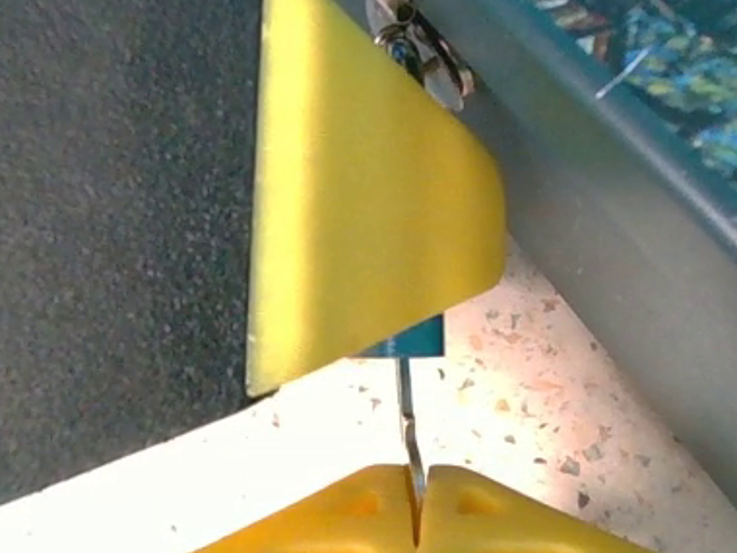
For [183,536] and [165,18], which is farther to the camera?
[183,536]

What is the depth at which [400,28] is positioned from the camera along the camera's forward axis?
0.09 m

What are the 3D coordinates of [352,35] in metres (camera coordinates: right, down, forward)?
(-0.001, -0.020, 0.061)

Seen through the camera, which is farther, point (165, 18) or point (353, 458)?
point (353, 458)

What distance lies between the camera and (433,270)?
0.07 metres

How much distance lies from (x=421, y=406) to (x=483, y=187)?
0.07m

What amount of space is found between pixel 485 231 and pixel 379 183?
0.02 m

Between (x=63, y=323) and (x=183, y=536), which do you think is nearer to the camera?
(x=63, y=323)

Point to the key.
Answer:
(408,435)

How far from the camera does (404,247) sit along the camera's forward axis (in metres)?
0.07

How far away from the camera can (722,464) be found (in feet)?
0.35

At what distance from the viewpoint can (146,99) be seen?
0.05 metres

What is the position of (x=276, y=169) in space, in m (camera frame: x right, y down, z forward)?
(-0.007, -0.008, 0.057)

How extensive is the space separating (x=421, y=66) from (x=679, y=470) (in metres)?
0.08

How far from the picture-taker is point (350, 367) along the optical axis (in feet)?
0.50

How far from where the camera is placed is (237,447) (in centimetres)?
15.6

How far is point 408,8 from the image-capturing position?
0.09 m
